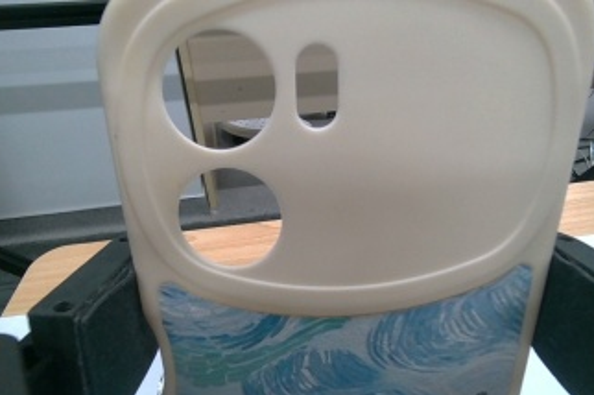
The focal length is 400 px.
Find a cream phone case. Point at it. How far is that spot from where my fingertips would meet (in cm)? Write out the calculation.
Where the fingertips would meet: at (332, 247), depth: about 11.4 cm
Cream phone case: at (349, 185), depth: about 6.6 cm
Ahead = object depth - fingertip depth = 6.6 - 11.4 = -4.8 cm
Right of the fingertips: about -0.1 cm
Down from the fingertips: about -1.3 cm
Distance = sqrt(ahead^2 + right^2 + down^2) = sqrt((-4.8)^2 + (-0.1)^2 + (-1.3)^2) = 5.0 cm
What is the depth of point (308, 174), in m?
0.07
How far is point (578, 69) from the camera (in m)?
0.06
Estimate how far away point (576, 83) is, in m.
0.06
